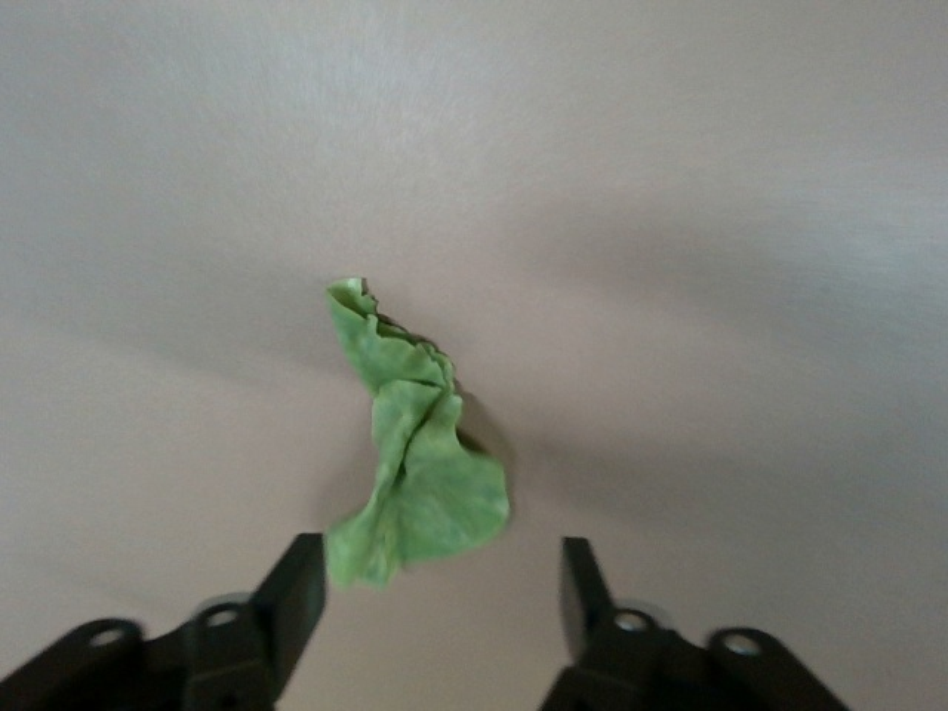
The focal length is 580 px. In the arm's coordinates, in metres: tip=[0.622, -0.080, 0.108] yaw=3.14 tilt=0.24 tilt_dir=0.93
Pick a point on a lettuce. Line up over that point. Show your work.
Lettuce: pixel (416, 461)
Going straight down, the gripper lands at: (490, 429)
Gap right in the image ≈ -0.034 m
Gap up in the image ≈ -0.015 m
Image right, in the arm's axes = (cos(yaw), sin(yaw)) = (cos(3.14), sin(3.14)) = (-1.000, 0.002)
Image up, in the arm's axes = (-sin(yaw), cos(yaw)) = (-0.002, -1.000)
Move = gap right × image right + gap up × image up = -0.034 × (-1.000, 0.002) + (-0.015) × (-0.002, -1.000) = (0.034, 0.015) m
New position = tip + move = (0.622, -0.080) + (0.034, 0.015) = (0.656, -0.065) m
Distance to move = √(0.034² + 0.015²) = 0.037 m
Lined up already (within 0.02 m)? 0.037 ≥ 0.02, so no
